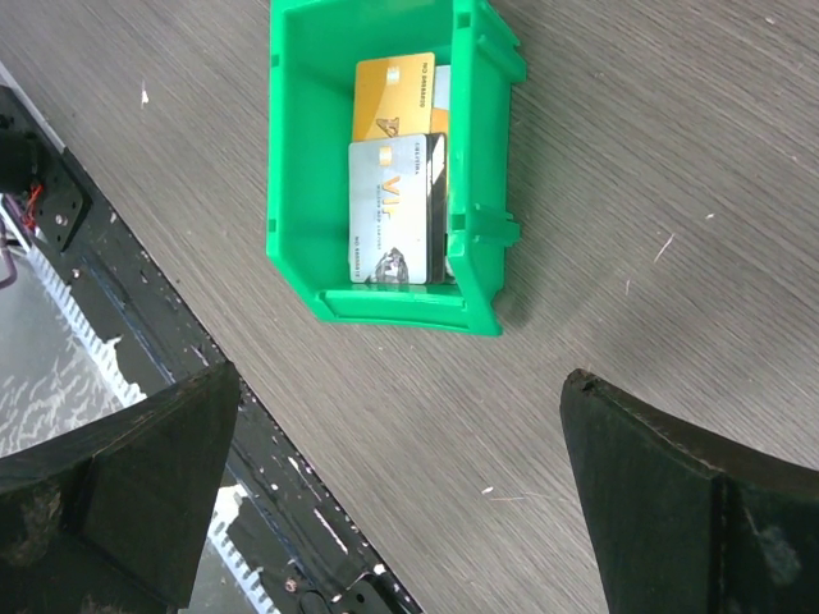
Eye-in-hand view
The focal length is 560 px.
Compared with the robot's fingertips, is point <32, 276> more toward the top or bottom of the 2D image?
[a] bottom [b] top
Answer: b
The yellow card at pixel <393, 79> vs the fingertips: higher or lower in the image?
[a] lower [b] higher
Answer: b
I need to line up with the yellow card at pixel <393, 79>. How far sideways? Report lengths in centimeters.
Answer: 0.5 cm to the left
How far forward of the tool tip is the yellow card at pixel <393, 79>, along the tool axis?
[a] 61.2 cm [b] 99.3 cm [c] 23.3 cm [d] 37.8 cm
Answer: c
